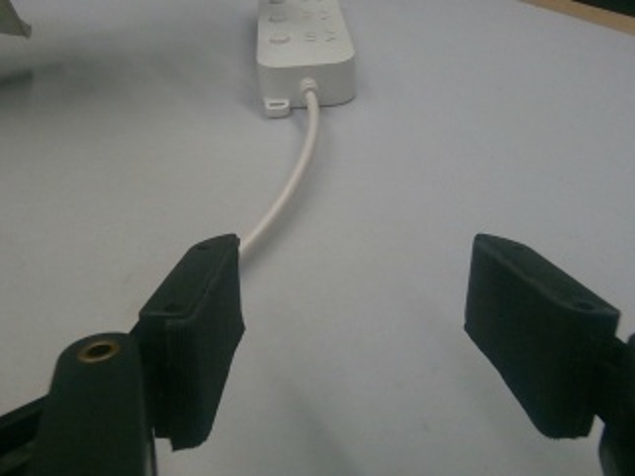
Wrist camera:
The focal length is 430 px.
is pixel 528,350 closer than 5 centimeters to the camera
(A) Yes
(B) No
(B) No
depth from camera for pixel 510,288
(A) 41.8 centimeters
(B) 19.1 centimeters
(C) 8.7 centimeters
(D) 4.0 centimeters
(C) 8.7 centimeters
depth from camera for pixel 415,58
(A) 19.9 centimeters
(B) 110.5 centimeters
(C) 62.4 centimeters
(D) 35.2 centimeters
(D) 35.2 centimeters
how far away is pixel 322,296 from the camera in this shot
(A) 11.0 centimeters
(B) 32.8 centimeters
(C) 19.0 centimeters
(C) 19.0 centimeters
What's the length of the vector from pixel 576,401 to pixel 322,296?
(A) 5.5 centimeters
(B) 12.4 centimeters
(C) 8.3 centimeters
(B) 12.4 centimeters
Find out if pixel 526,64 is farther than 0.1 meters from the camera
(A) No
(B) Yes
(B) Yes
